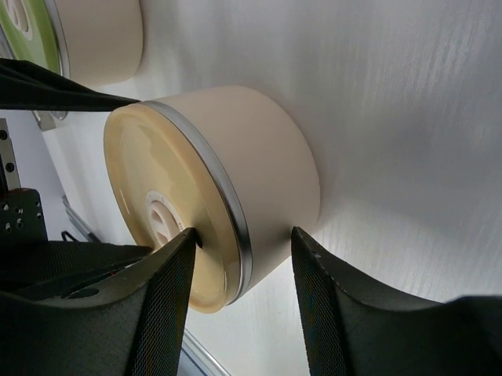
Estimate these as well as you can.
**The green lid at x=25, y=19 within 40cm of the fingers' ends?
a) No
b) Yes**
b

